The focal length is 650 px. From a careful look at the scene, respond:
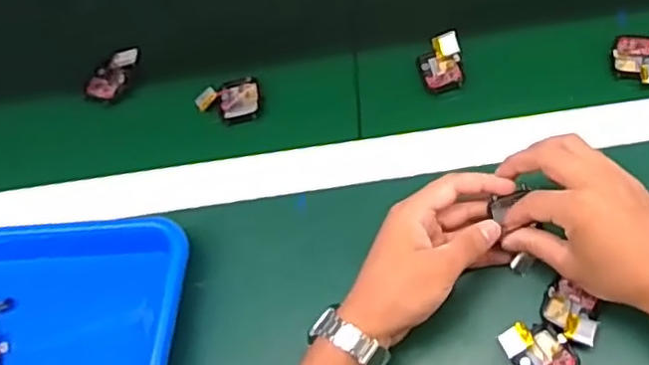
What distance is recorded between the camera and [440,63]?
0.568m

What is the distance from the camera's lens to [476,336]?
0.452 meters

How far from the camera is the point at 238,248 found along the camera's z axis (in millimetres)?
538

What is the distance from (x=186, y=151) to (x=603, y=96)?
1.169ft

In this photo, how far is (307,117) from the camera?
1.911ft

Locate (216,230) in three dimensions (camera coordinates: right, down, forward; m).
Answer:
(-0.076, 0.037, 0.543)

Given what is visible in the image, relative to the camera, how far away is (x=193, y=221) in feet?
1.780

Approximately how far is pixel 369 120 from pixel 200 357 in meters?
0.227

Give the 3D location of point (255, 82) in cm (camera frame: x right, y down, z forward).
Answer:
(-5.3, -8.7, 60.9)

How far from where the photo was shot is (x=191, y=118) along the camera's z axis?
620mm

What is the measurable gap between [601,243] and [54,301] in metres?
0.412

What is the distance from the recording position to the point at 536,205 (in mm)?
406

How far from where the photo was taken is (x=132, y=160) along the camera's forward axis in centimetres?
61.5

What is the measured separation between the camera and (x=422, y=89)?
0.570m

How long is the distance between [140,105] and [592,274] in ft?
1.427

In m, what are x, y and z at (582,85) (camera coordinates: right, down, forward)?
(0.220, -0.084, 0.527)
